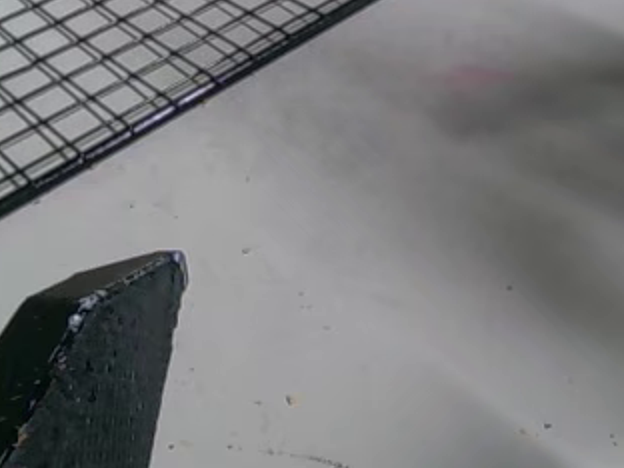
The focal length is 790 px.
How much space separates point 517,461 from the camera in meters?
0.129

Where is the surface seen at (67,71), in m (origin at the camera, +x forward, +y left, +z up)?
(0.220, 0.066, 0.044)

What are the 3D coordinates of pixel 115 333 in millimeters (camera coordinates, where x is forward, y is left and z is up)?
(83, 20, -10)

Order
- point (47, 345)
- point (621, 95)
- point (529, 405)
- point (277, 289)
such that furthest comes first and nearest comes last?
point (621, 95) → point (277, 289) → point (529, 405) → point (47, 345)

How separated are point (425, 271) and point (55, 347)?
9.7cm

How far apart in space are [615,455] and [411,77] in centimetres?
11.0

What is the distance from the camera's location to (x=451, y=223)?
0.167 metres

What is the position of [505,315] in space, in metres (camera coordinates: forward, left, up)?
(0.149, -0.037, -0.016)

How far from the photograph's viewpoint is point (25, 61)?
0.227 meters

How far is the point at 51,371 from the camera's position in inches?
2.78

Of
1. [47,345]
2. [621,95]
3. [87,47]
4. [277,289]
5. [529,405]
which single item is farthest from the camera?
[87,47]

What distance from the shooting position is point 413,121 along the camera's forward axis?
0.190 meters

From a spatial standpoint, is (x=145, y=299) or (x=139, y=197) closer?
(x=145, y=299)

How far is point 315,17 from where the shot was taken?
0.224 metres

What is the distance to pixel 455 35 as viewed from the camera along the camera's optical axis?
21.2 cm

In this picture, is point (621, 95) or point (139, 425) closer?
point (139, 425)

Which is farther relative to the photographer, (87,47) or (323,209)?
(87,47)

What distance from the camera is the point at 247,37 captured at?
22.1cm

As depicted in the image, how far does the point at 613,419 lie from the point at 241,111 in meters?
0.114

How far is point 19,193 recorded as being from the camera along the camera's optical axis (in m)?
0.187

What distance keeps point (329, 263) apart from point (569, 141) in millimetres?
66

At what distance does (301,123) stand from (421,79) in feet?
0.112

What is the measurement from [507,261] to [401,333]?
0.028 meters
